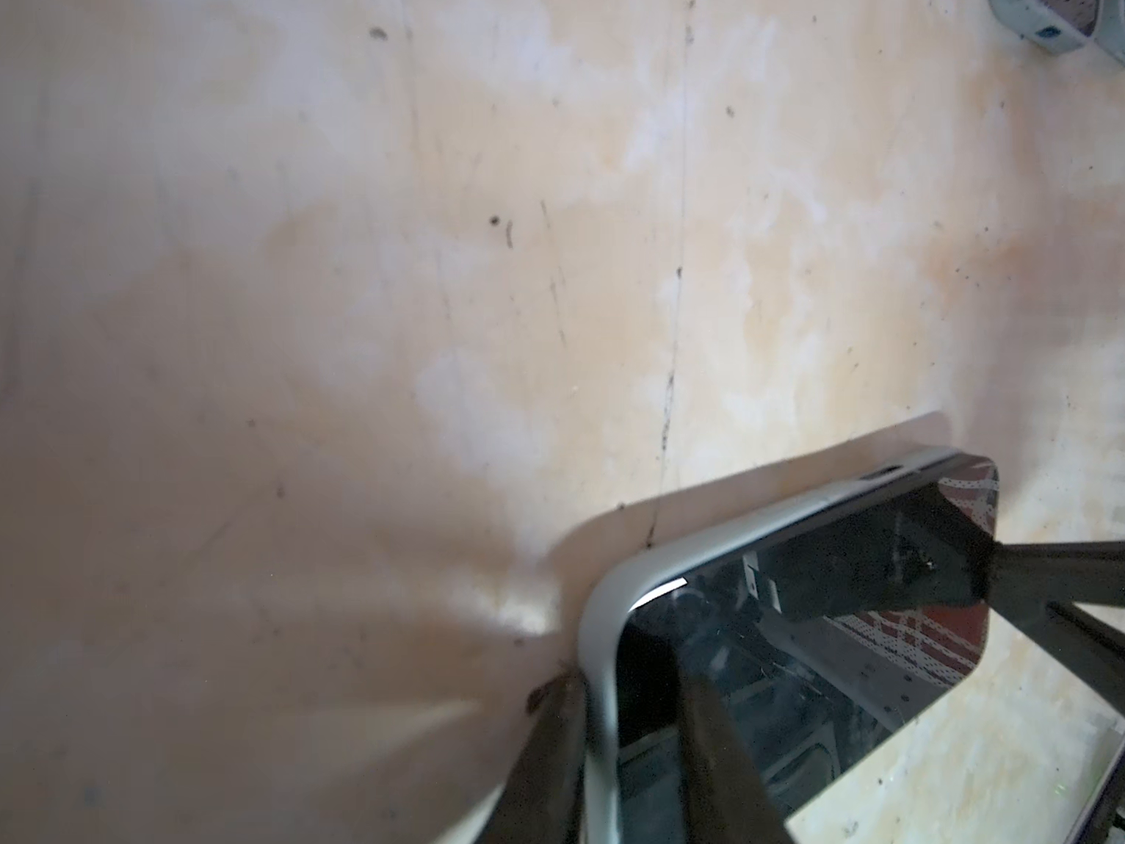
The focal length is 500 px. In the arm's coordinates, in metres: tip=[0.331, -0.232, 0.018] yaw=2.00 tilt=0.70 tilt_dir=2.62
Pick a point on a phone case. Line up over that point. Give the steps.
Phone case: at (599, 636)
Spot straight below the gripper: (631, 710)
Gap right in the image ≈ -0.006 m
Gap up in the image ≈ 0.015 m
Image right, in the arm's axes = (cos(yaw), sin(yaw)) = (cos(2.00), sin(2.00)) = (-0.416, 0.909)
Image up, in the arm's axes = (-sin(yaw), cos(yaw)) = (-0.909, -0.416)
Move = gap right × image right + gap up × image up = -0.006 × (-0.416, 0.909) + 0.015 × (-0.909, -0.416) = (-0.011, -0.012) m
New position = tip + move = (0.331, -0.232) + (-0.011, -0.012) = (0.320, -0.244) m
Distance to move = √((-0.011)² + (-0.012)²) = 0.016 m
Lined up before the move (within 0.02 m)? 0.016 < 0.02, so yes
